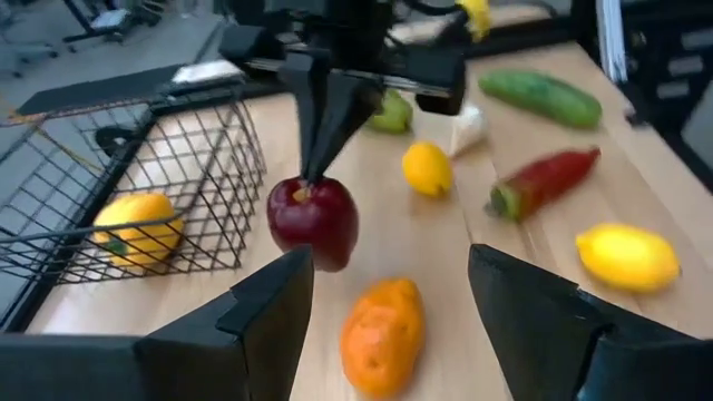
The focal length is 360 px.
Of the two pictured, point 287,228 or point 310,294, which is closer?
point 310,294

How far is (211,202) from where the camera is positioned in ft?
1.57

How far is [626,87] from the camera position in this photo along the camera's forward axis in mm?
470

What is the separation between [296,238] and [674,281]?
31.0 centimetres

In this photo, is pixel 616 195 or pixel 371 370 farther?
pixel 616 195

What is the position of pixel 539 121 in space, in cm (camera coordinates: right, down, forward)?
(23.0, -10.5, 45.8)

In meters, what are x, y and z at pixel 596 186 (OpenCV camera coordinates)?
(0.248, -0.018, 0.375)

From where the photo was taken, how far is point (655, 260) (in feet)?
0.89

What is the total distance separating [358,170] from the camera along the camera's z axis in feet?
1.52

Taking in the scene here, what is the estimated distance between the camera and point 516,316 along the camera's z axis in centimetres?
8.0

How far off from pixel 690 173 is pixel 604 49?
228 millimetres

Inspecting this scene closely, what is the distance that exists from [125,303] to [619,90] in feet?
2.15

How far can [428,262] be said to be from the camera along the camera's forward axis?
1.162 ft

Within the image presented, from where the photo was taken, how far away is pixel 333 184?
273 millimetres

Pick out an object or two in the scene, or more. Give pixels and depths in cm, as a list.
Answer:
- apple [314, 221]: 26.0 cm

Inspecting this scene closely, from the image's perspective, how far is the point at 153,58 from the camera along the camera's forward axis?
3.26 meters

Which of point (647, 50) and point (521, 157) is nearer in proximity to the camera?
point (521, 157)

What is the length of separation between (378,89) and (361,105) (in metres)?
0.02
